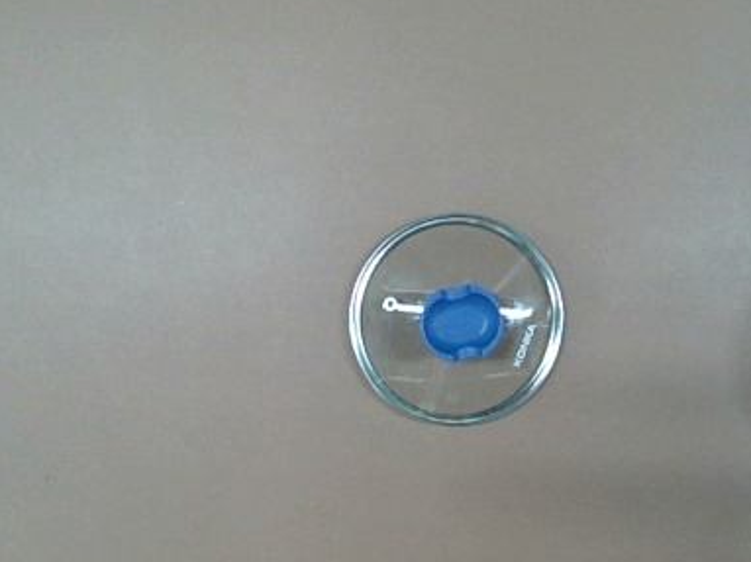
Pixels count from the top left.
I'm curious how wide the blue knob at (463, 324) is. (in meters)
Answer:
0.059
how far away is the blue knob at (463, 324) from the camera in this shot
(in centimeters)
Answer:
55.7
